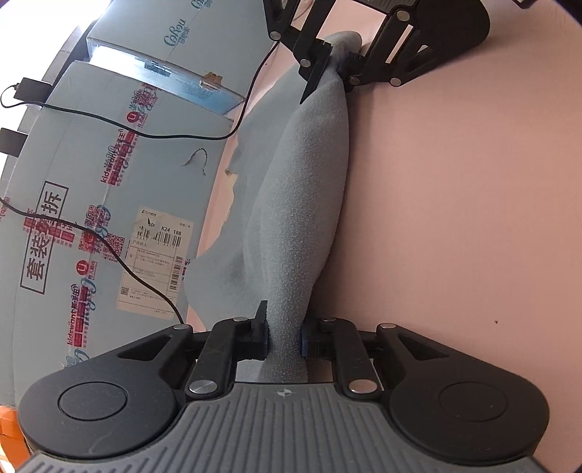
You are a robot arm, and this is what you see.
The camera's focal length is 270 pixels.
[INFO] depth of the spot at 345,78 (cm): 15.5
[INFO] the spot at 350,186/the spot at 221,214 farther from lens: spot at 221,214
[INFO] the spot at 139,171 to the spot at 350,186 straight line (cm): 26.2
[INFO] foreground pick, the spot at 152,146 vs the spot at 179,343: spot at 179,343
